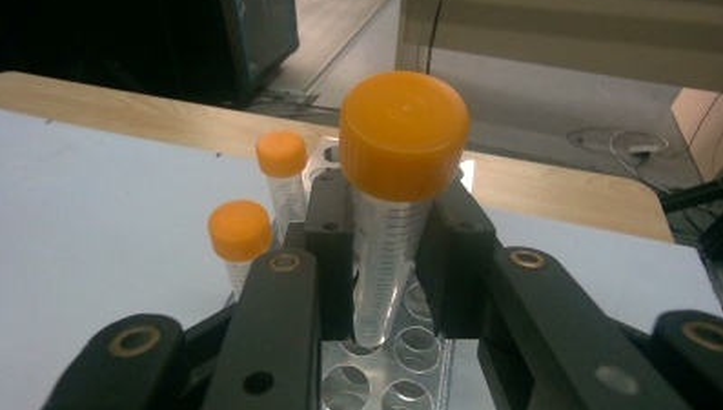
Let me know the depth of the metal rack at pixel column 379, row 385. In metres, please.
Answer:
Maybe 0.150 m.
So how far is the metal rack at pixel column 379, row 385 from the spot at pixel column 711, row 301 in metres?
Answer:
It comes to 0.258 m.
Tell me the distance from the camera to the spot at pixel column 261, row 77. In metres, please.
Answer:
The spot at pixel column 261, row 77 sits about 1.731 m away.
From the camera's point of view, how much farther is the spot at pixel column 711, row 301 than the orange cap at pixel column 405, row 132 in metres?
Answer:
0.208 m more distance.
The spot at pixel column 314, row 338: less than 0.1 m from camera? Return a boolean.
Answer:
True
Measure the straight-line distance from the orange cap at pixel column 405, row 132 to the spot at pixel column 314, row 338. In metres, please.
Answer:
Around 0.033 m.
